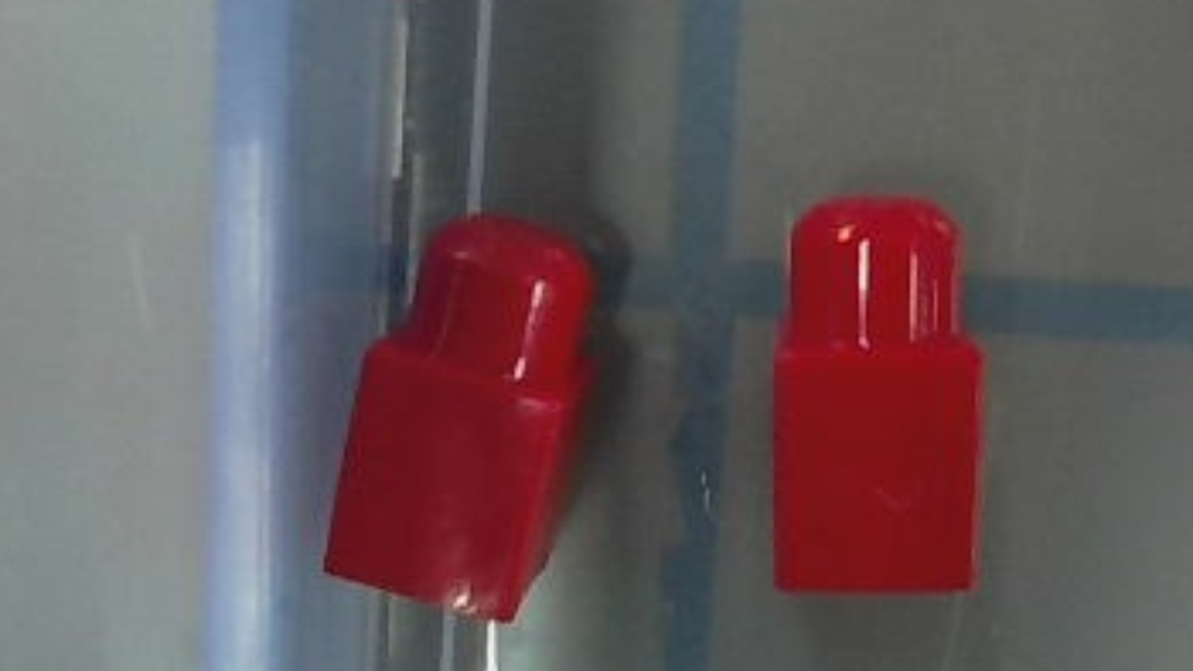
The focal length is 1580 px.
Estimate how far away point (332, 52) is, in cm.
23.3
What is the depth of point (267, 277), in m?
0.217
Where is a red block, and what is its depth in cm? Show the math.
Pixel: (472, 389)
Edges: (424, 600), (511, 218)
Size in the image = sqrt((511 - 424)**2 + (600 - 218)**2) = 392 px
Physical size ~ 6.0 cm
Depth = focal length * physical size / size in the image = 1580 * 6.0 / 392 = 24.2 cm
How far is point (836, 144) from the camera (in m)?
0.259
